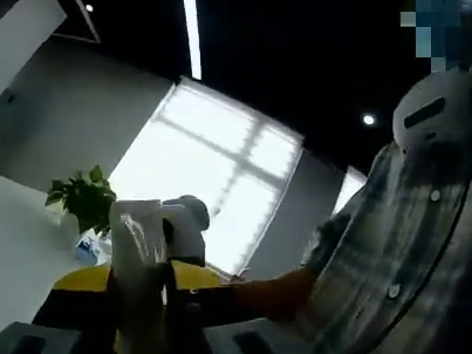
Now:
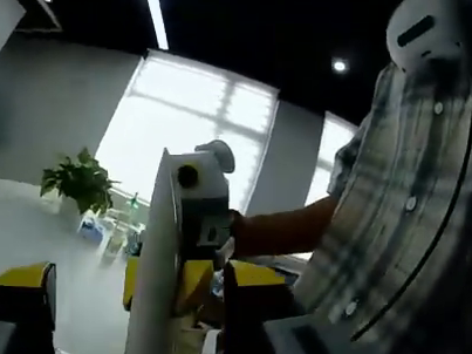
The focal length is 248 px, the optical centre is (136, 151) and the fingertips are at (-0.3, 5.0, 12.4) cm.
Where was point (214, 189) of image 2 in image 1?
[188, 247]
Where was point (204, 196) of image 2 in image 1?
[176, 253]
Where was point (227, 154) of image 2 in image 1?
[204, 213]
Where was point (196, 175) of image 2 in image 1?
[172, 229]
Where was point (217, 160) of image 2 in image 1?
[194, 217]
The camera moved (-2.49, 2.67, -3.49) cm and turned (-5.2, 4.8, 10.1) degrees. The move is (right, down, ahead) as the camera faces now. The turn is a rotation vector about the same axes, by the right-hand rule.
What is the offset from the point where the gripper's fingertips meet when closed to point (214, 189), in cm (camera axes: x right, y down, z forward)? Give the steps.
Match in image 1: (188, 247)
Lens distortion: too large to triangulate
Depth ~ 22.6 cm
Right of the camera ~ 7.4 cm
Down from the camera ~ 3.6 cm
Offset = (right, down, depth) - fingertips = (7.4, 3.6, 22.6) - (-0.3, 5.0, 12.4) = (7.7, -1.4, 10.2) cm
Would the fingertips close on that exact spot? no
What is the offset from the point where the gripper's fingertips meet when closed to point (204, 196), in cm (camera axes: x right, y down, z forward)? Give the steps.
Match in image 1: (176, 253)
Lens distortion: too large to triangulate
Depth ~ 22.8 cm
Right of the camera ~ 6.5 cm
Down from the camera ~ 4.3 cm
Offset = (right, down, depth) - fingertips = (6.5, 4.3, 22.8) - (-0.3, 5.0, 12.4) = (6.8, -0.7, 10.4) cm
Would the fingertips close on that exact spot? no
